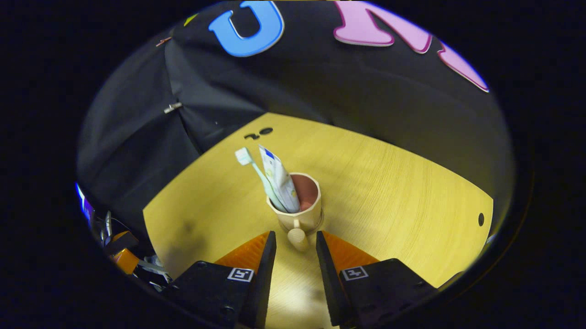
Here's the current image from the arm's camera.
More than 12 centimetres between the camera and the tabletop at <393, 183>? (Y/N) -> Y
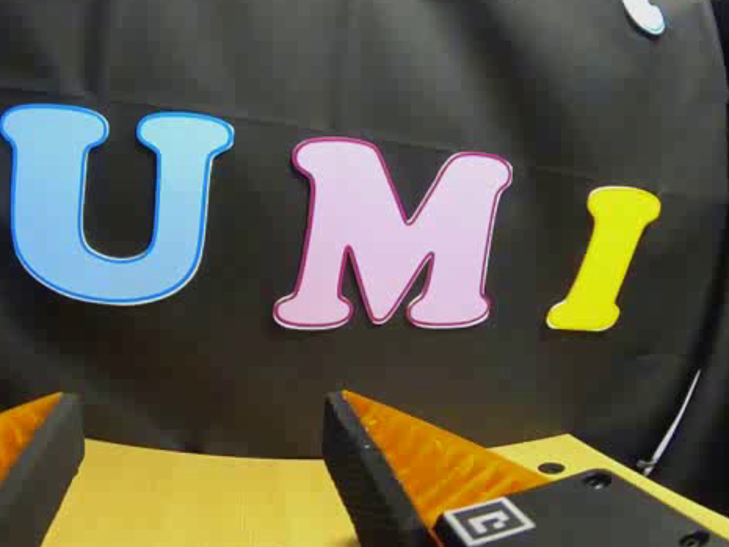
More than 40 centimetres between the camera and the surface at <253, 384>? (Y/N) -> Y
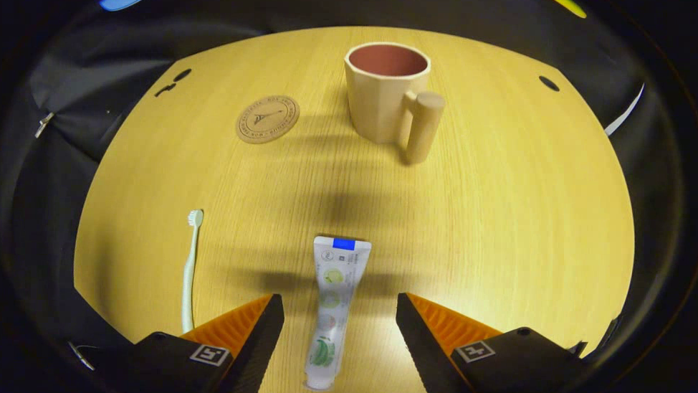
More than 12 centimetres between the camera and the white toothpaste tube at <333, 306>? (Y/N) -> Y
